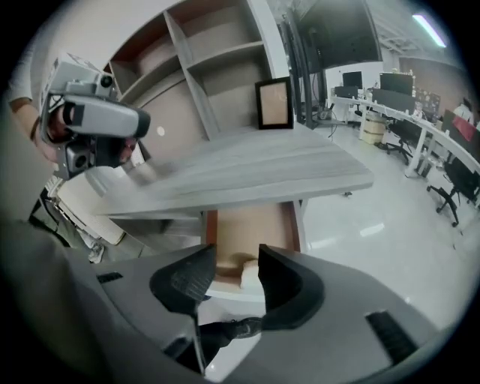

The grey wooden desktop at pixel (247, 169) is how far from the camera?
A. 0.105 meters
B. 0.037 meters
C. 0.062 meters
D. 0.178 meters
D. 0.178 meters

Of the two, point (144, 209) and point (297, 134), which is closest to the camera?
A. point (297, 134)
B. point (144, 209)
B. point (144, 209)

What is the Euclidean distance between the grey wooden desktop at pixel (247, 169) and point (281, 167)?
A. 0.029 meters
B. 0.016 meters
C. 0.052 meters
C. 0.052 meters

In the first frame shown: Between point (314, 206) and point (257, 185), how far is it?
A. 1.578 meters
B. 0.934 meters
B. 0.934 meters

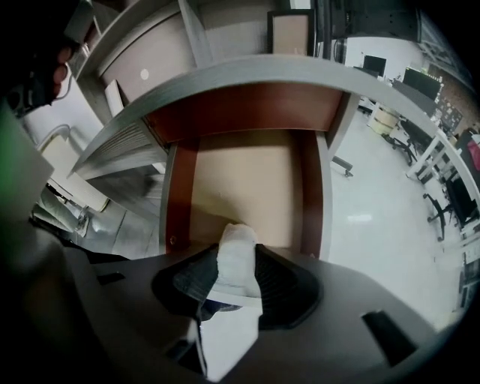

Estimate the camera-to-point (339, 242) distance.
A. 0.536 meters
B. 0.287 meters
A. 0.536 meters

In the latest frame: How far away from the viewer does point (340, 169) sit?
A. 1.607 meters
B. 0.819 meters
B. 0.819 meters

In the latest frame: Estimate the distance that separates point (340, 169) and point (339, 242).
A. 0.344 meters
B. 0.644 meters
B. 0.644 meters

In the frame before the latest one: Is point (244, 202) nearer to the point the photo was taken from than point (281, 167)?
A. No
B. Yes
B. Yes

